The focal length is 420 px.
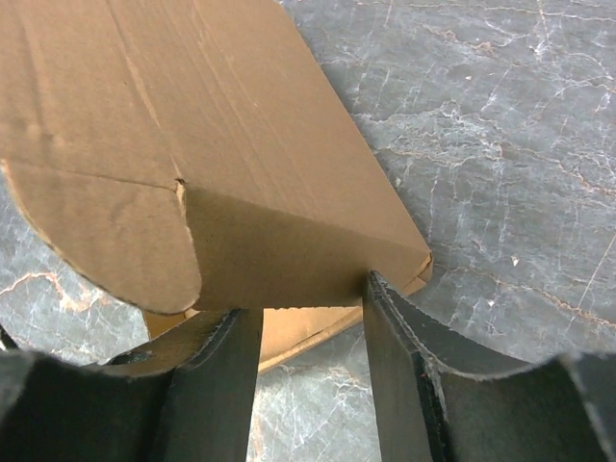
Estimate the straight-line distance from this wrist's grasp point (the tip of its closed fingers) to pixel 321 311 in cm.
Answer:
7.4

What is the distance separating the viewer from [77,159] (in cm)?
8.2

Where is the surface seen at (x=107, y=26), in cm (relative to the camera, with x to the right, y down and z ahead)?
(-5.4, -5.5, 11.3)

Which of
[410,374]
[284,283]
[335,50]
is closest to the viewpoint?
[410,374]

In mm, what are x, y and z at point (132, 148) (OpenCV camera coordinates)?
(-39, -18, 93)

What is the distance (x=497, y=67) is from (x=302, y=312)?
175mm

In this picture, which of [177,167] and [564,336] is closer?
[177,167]

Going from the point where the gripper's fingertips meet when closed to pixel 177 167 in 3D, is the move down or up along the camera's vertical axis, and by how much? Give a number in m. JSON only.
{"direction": "up", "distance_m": 0.032}

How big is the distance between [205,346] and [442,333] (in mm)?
50

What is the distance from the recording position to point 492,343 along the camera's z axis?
0.19 m

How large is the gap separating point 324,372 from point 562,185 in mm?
153

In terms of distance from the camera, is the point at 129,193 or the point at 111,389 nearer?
the point at 111,389

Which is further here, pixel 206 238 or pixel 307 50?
pixel 307 50

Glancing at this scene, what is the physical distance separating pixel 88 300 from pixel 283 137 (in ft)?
0.67

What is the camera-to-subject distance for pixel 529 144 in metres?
0.21

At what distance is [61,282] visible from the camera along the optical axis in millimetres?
289

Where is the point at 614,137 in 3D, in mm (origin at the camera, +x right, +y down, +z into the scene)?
(153, -47, 203)

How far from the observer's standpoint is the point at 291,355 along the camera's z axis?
21.9 cm

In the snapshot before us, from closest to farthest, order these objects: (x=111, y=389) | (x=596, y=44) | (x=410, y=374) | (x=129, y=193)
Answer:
(x=111, y=389) < (x=410, y=374) < (x=129, y=193) < (x=596, y=44)

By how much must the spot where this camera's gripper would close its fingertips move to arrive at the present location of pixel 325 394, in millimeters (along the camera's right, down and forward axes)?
(8, 66, 62)

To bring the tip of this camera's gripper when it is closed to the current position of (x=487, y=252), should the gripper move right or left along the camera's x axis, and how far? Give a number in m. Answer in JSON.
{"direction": "right", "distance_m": 0.089}

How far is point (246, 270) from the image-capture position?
0.11m

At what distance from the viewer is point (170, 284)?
87 millimetres

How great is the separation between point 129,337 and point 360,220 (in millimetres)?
183

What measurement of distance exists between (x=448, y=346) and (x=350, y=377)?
140 millimetres

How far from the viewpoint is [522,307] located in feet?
0.64

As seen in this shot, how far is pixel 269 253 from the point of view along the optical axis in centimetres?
11.6
